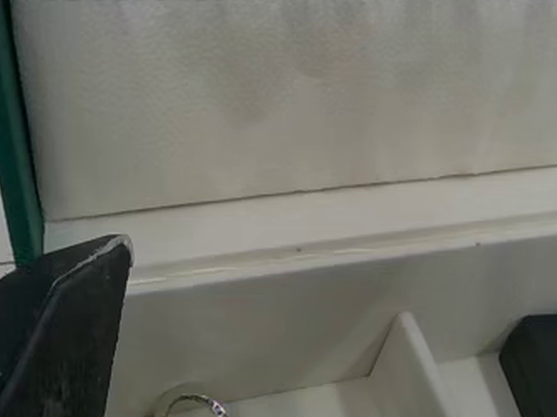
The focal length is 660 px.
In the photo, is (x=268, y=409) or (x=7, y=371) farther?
(x=268, y=409)

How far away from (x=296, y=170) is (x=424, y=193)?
0.034m

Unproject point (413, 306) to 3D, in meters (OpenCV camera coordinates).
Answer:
(0.033, 0.024, 0.160)

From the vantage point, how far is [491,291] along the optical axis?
165 millimetres

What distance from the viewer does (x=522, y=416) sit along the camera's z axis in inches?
6.95

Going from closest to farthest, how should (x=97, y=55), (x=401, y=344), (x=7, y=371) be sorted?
(x=7, y=371) < (x=97, y=55) < (x=401, y=344)

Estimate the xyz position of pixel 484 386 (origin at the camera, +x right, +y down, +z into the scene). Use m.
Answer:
(0.057, 0.049, 0.181)

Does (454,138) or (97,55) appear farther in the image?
(454,138)

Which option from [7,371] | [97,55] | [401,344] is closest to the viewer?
[7,371]

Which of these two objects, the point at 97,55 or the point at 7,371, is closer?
the point at 7,371

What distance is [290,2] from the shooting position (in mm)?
134

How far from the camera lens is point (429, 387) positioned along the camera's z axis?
0.152 metres

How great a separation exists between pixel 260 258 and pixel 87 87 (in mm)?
50

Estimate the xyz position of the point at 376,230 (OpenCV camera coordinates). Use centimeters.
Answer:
(2.3, 0.5, 15.3)

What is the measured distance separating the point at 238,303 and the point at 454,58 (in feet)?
0.244

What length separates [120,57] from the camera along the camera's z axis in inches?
5.14

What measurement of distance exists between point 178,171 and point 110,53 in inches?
1.18

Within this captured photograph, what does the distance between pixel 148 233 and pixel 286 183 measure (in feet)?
0.111

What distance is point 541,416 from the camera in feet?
0.563

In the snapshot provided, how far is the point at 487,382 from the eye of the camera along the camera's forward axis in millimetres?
182

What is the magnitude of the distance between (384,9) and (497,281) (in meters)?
0.073

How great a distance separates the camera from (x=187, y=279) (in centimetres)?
13.8

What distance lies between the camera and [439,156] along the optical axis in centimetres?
16.4
